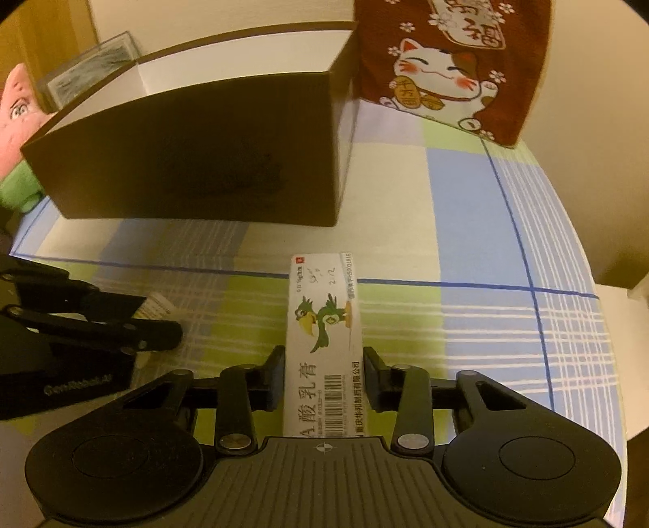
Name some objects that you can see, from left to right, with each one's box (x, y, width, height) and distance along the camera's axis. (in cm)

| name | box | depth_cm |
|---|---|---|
| brown open box | [22, 22, 337, 204] | 15.9 |
| red lucky cat cloth | [356, 0, 196, 147] | 23.9 |

